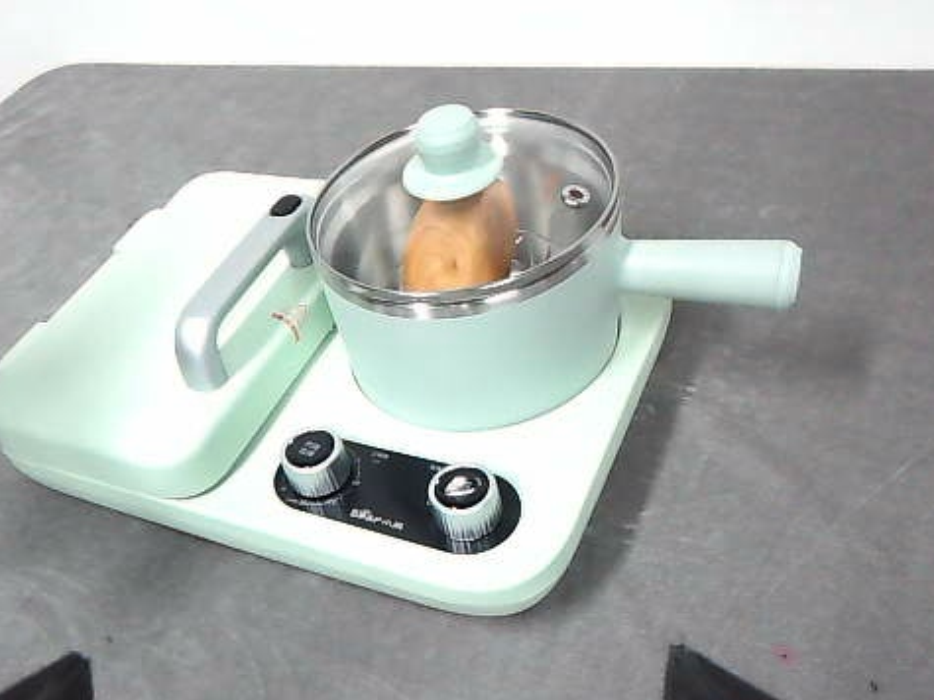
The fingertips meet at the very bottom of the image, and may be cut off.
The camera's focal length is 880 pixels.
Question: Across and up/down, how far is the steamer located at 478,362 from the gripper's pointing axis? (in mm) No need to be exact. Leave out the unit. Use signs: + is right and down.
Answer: 48, 35

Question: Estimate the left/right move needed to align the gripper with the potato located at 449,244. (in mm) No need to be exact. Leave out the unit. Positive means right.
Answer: 35

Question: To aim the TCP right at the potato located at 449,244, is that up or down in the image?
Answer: up

